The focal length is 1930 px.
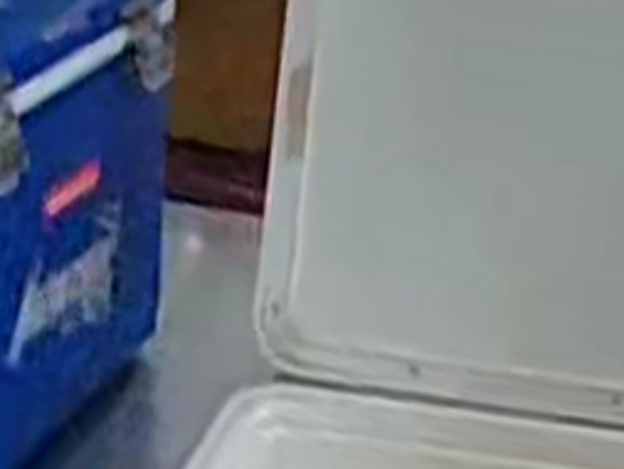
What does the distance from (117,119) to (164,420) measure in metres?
0.24

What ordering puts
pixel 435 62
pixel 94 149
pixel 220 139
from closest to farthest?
pixel 94 149 → pixel 435 62 → pixel 220 139

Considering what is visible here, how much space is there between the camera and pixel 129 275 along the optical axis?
1.20 metres

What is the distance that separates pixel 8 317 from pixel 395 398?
0.24 metres

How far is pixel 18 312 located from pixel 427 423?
257 mm

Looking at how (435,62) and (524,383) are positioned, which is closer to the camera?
(524,383)

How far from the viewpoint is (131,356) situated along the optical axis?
1250 millimetres

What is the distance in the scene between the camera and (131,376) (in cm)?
125.8

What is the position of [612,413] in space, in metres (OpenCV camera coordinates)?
(0.176, 0.105, 1.128)

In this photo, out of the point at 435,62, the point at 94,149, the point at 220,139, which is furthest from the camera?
the point at 220,139

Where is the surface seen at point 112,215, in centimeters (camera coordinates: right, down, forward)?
(-11.9, -1.1, 116.9)

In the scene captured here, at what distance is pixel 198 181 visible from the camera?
2739 mm

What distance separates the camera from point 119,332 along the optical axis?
1.22 m

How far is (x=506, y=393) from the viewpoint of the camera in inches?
44.93

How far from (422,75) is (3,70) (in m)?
0.39

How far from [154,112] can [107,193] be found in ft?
0.20

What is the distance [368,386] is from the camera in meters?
1.15

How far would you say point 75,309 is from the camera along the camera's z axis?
1.19 m

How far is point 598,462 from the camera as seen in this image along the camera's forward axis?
111.6cm

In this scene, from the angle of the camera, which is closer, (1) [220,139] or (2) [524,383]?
(2) [524,383]

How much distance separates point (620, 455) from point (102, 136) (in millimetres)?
352

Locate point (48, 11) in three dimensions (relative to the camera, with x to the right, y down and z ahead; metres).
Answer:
(-0.155, -0.131, 1.145)
